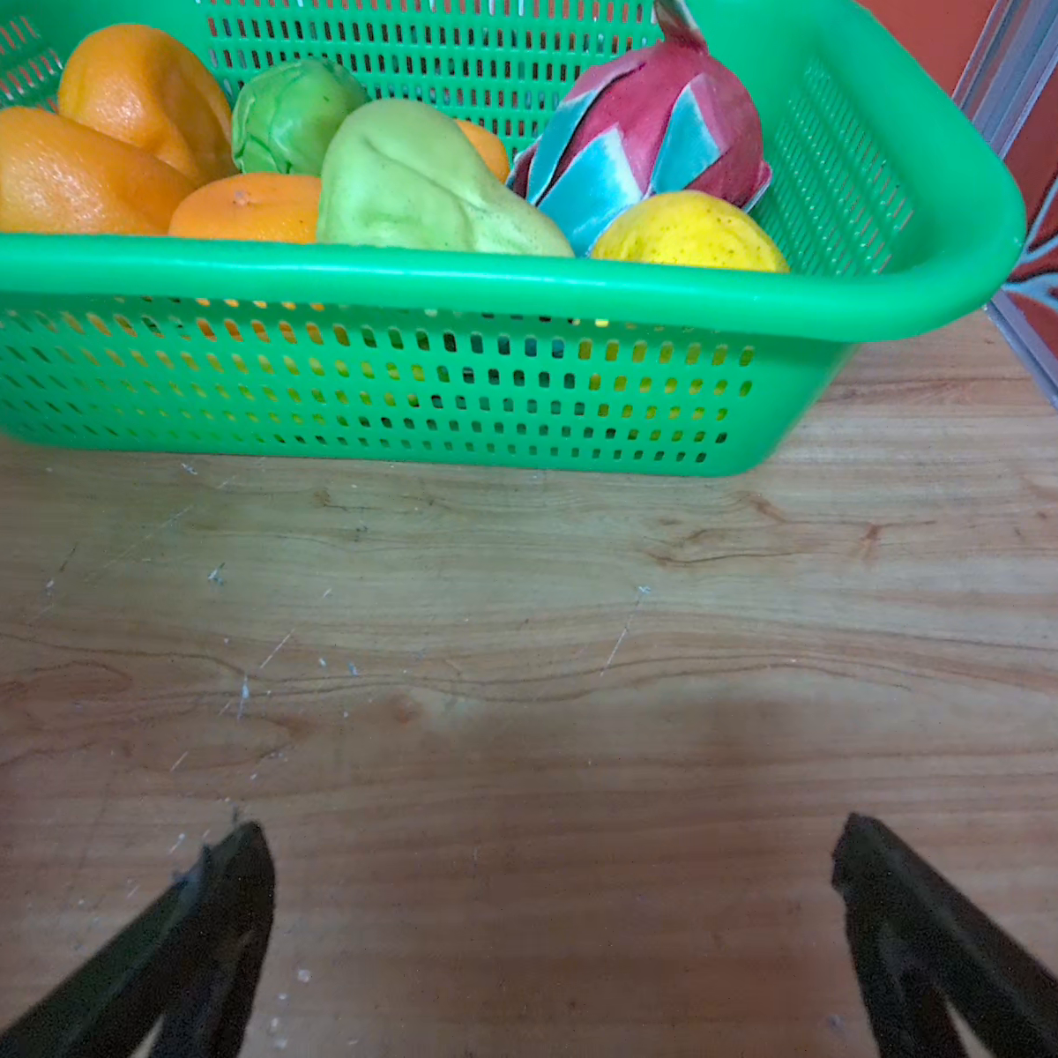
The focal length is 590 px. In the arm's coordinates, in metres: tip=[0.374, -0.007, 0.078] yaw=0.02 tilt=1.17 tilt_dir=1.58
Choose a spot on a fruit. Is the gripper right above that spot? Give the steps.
Fruit: at (408, 184)
Going straight down, the gripper lands at: (561, 925)
Error right in the image ≈ -0.050 m
Error up in the image ≈ 0.171 m
Image right, in the arm's axes = (cos(yaw), sin(yaw)) = (cos(0.02), sin(0.02)) = (1.000, 0.020)
Image up, in the arm's axes = (-sin(yaw), cos(yaw)) = (-0.020, 1.000)
Move = error right * image right + error up * image up = -0.050 * (1.000, 0.020) + 0.171 * (-0.020, 1.000) = (-0.053, 0.170) m
New position = tip + move = (0.374, -0.007) + (-0.053, 0.170) = (0.321, 0.163) m
Distance to move = sqrt((-0.053)^2 + 0.170^2) = 0.178 m
Lined up (within 0.02 m)? 0.178 >= 0.02, so no
